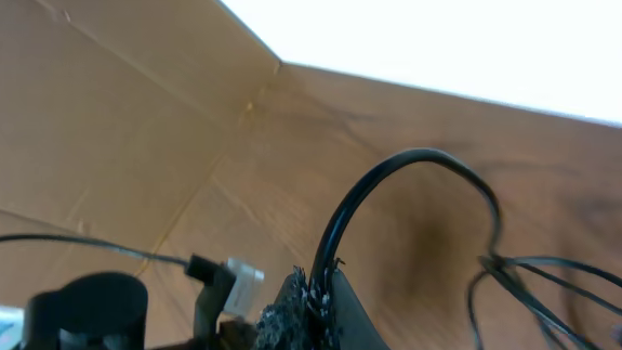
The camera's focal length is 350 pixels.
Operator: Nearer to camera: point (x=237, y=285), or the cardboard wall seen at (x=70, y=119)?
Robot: Point (x=237, y=285), I think.
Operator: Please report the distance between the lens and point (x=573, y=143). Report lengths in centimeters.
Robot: 40.8 centimeters or so.
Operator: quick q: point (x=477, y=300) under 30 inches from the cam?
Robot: yes
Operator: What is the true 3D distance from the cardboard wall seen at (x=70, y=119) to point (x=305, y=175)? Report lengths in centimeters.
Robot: Roughly 47.6 centimeters in a straight line.
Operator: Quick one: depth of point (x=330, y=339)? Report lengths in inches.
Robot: Looks like 2.4 inches.
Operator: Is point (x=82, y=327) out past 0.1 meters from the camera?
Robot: yes
